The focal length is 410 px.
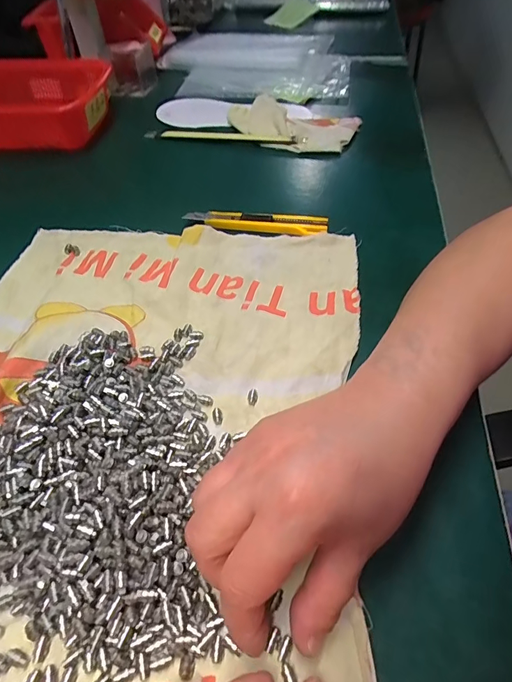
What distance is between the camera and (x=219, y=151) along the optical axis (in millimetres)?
514

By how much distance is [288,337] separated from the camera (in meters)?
0.302

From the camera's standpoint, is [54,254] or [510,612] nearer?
[510,612]

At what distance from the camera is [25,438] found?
24.2cm

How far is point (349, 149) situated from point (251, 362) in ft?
1.124

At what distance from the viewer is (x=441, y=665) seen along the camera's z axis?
0.180 m

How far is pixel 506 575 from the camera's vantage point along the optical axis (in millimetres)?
201

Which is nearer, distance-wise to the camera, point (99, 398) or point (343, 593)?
point (343, 593)

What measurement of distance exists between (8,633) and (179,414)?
0.133 m

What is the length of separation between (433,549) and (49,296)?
329 millimetres

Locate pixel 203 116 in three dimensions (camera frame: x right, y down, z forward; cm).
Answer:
(-7.3, -31.4, 57.2)

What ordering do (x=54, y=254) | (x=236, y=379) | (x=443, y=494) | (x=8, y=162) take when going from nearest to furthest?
(x=443, y=494) < (x=236, y=379) < (x=54, y=254) < (x=8, y=162)

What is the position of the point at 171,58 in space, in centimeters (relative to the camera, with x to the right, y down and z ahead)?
(-15.1, -50.7, 73.7)

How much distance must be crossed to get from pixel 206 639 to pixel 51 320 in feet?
0.795

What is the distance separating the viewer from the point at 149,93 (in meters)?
0.651

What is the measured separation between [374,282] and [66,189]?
1.451 ft

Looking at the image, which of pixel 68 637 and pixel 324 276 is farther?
pixel 324 276

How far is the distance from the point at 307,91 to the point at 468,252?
1.581 ft

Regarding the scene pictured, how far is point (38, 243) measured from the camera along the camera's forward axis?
1.268 feet

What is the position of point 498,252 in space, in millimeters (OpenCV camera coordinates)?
(157, -57, 266)

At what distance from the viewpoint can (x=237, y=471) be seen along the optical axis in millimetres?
182

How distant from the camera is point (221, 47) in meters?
0.762

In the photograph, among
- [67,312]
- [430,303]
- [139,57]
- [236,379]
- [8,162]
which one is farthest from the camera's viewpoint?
[139,57]
